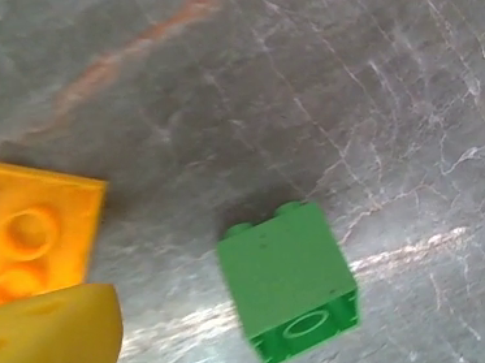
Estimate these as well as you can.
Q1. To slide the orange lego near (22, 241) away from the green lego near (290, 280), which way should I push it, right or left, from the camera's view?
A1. left

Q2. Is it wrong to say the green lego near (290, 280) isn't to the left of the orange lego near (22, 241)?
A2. no

